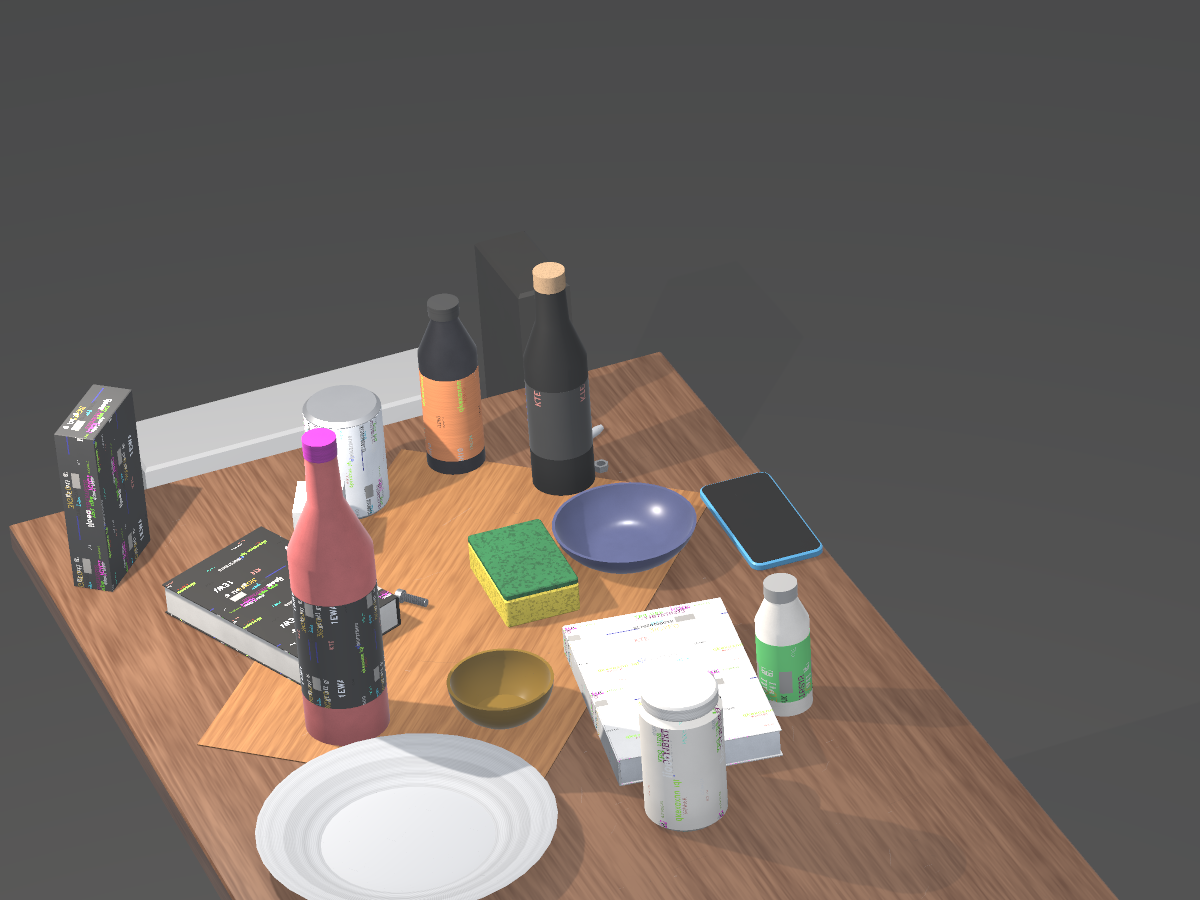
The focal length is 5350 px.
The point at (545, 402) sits 16.4 feet from the camera.
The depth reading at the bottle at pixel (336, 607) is 15.3 feet.
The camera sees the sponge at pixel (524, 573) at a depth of 16.1 feet.
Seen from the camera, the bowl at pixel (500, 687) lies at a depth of 15.7 feet.
